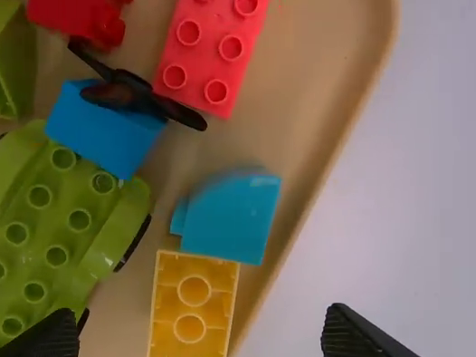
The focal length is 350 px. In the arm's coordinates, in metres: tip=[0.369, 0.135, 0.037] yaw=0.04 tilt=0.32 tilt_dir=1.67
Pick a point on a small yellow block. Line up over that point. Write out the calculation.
Small yellow block: pixel (193, 310)
Going straight down, the gripper lands at: (203, 271)
Offset right in the picture ≈ -0.005 m
Offset up in the picture ≈ -0.016 m
Picture right, in the arm's axes = (cos(yaw), sin(yaw)) = (cos(0.04), sin(0.04)) = (0.999, 0.040)
Picture up, in the arm's axes = (-sin(yaw), cos(yaw)) = (-0.040, 0.999)
Move = offset right × picture right + offset up × picture up = -0.005 × (0.999, 0.040) + (-0.016) × (-0.040, 0.999) = (-0.004, -0.016) m
Target = tip + move = (0.369, 0.135) + (-0.004, -0.016) = (0.365, 0.119) m
Length of the move = √((-0.004)² + (-0.016)²) = 0.016 m
Lined up to begin with (within 0.02 m)? 0.016 < 0.02, so yes
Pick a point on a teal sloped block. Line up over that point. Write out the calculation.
Teal sloped block: pixel (230, 217)
Going straight down, the gripper lands at: (203, 271)
Offset right in the picture ≈ 0.009 m
Offset up in the picture ≈ 0.024 m
Picture right, in the arm's axes = (cos(yaw), sin(yaw)) = (cos(0.04), sin(0.04)) = (0.999, 0.040)
Picture up, in the arm's axes = (-sin(yaw), cos(yaw)) = (-0.040, 0.999)
Move = offset right × picture right + offset up × picture up = 0.009 × (0.999, 0.040) + 0.024 × (-0.040, 0.999) = (0.008, 0.024) m
Target = tip + move = (0.369, 0.135) + (0.008, 0.024) = (0.377, 0.159) m
Length of the move = √(0.008² + 0.024²) = 0.025 m
Lined up to begin with (within 0.02 m)? 0.025 ≥ 0.02, so no
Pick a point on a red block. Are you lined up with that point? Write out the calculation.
Red block: pixel (215, 40)
Going straight down, the gripper lands at: (203, 271)
Offset right in the picture ≈ 0.005 m
Offset up in the picture ≈ 0.088 m
Picture right, in the arm's axes = (cos(yaw), sin(yaw)) = (cos(0.04), sin(0.04)) = (0.999, 0.040)
Picture up, in the arm's axes = (-sin(yaw), cos(yaw)) = (-0.040, 0.999)
Move = offset right × picture right + offset up × picture up = 0.005 × (0.999, 0.040) + 0.088 × (-0.040, 0.999) = (0.001, 0.088) m
Target = tip + move = (0.369, 0.135) + (0.001, 0.088) = (0.370, 0.223) m
Length of the move = √(0.001² + 0.088²) = 0.088 m
Lined up (within 0.02 m)? 0.088 ≥ 0.02, so no
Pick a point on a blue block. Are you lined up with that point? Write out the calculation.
Blue block: pixel (104, 130)
Going straight down, the gripper lands at: (203, 271)
Offset right in the picture ≈ -0.032 m
Offset up in the picture ≈ 0.053 m
Picture right, in the arm's axes = (cos(yaw), sin(yaw)) = (cos(0.04), sin(0.04)) = (0.999, 0.040)
Picture up, in the arm's axes = (-sin(yaw), cos(yaw)) = (-0.040, 0.999)
Move = offset right × picture right + offset up × picture up = -0.032 × (0.999, 0.040) + 0.053 × (-0.040, 0.999) = (-0.034, 0.052) m
Target = tip + move = (0.369, 0.135) + (-0.034, 0.052) = (0.335, 0.187) m
Length of the move = √((-0.034)² + 0.052²) = 0.062 m
Lined up (within 0.02 m)? 0.062 ≥ 0.02, so no
